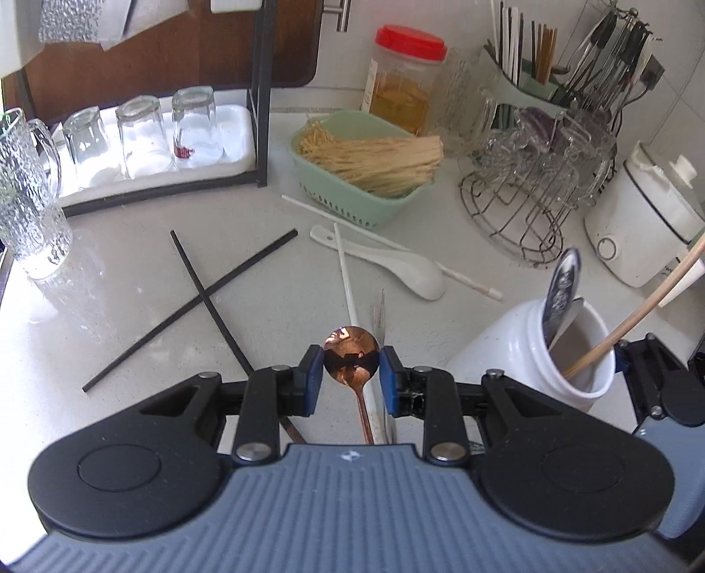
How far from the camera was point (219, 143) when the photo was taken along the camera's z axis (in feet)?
1.13

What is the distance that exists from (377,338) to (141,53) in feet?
1.27

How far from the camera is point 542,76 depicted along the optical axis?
376 mm

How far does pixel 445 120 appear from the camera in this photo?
42.8 centimetres

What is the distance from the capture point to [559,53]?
0.41 m

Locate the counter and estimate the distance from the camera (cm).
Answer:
[132,309], 23.7 cm

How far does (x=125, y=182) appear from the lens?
0.29 meters

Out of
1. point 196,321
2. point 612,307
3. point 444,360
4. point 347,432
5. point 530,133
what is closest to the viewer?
point 347,432

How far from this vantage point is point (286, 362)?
0.800 ft

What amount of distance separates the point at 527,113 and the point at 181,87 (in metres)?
0.41

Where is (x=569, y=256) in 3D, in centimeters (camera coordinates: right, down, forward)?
(11.1, -1.1, 14.2)

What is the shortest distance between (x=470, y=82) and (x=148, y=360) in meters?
0.48

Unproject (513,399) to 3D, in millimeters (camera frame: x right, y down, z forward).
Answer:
(46, 35, 82)

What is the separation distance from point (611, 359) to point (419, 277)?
0.18 m

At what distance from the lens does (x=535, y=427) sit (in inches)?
2.47

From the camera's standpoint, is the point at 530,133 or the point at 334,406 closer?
the point at 334,406

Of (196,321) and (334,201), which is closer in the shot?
(196,321)

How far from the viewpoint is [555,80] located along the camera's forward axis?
42.3cm
